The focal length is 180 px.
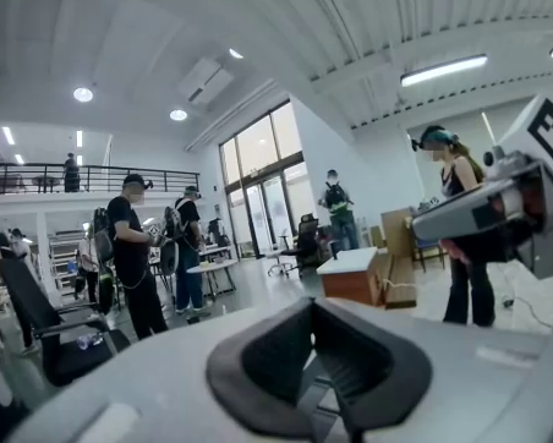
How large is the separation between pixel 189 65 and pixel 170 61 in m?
0.48

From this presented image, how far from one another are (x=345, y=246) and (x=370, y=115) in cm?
256.3

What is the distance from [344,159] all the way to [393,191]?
1.25m

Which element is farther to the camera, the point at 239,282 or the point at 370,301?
the point at 239,282

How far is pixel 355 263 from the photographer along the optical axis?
4.545 ft

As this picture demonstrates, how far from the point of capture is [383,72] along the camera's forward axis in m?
1.73

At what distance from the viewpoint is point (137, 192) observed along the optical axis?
154.4 cm

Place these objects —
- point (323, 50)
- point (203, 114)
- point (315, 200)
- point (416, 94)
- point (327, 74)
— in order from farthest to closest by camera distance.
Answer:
point (203, 114), point (315, 200), point (416, 94), point (327, 74), point (323, 50)

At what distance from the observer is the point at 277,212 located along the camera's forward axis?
5190 millimetres

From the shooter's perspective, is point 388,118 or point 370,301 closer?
point 370,301

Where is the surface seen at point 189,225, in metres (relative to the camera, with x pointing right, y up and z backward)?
(-1.189, -0.068, -2.449)

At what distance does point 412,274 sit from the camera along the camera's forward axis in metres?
2.17

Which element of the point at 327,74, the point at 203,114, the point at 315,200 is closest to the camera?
the point at 327,74

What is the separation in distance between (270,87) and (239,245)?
486.2 cm

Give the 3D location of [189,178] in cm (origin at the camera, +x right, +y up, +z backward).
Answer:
(-327.9, 156.3, -656.4)

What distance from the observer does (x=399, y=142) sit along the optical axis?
2968 mm

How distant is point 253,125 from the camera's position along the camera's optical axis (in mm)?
5416

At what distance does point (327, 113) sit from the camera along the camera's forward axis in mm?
2411

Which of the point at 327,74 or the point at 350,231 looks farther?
the point at 350,231

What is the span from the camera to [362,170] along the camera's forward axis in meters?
3.48

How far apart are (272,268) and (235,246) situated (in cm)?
274.0

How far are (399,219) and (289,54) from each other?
332.5 centimetres

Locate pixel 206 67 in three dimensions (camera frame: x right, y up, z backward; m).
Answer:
(-1.913, 3.790, -3.711)
